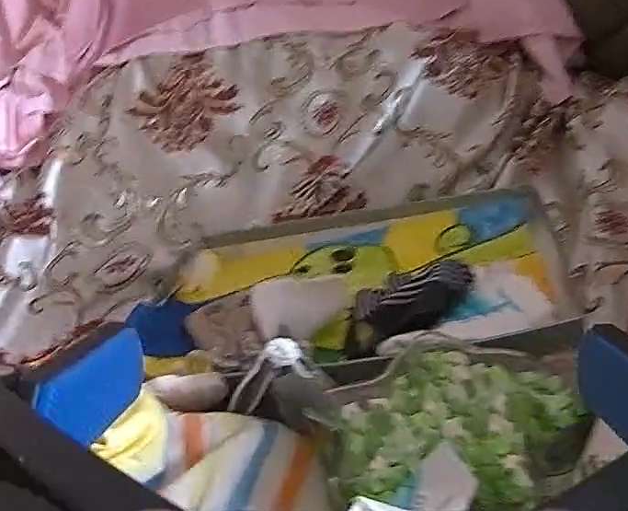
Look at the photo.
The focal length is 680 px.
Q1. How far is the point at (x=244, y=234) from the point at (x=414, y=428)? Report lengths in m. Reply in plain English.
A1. The distance from the point at (x=244, y=234) to the point at (x=414, y=428) is 0.383 metres.

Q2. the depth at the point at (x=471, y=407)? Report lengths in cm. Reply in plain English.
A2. The point at (x=471, y=407) lies at roughly 36.8 centimetres from the camera.

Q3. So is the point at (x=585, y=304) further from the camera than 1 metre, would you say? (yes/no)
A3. no

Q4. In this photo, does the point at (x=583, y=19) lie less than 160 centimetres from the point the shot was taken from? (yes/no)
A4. yes

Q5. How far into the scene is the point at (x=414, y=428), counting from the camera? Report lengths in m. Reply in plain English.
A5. From the lens, the point at (x=414, y=428) is about 0.367 metres away.

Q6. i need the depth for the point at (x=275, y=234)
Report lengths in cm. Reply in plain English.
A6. Seen from the camera, the point at (x=275, y=234) lies at a depth of 70.2 centimetres.

